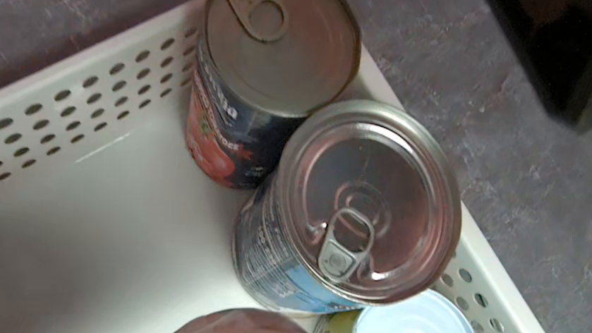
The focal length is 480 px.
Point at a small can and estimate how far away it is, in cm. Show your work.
Location: (279, 44)
Endpoints: (204, 19), (309, 114)
Size in the image = √((309 - 204)² + (114 - 19)²) = 142 px
Physical size ≈ 6.1 cm
Depth = focal length × physical size / size in the image = 480 × 6.1 / 142 = 20.6 cm
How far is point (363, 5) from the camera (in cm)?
36.3
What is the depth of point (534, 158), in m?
0.37
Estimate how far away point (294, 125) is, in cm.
21.7
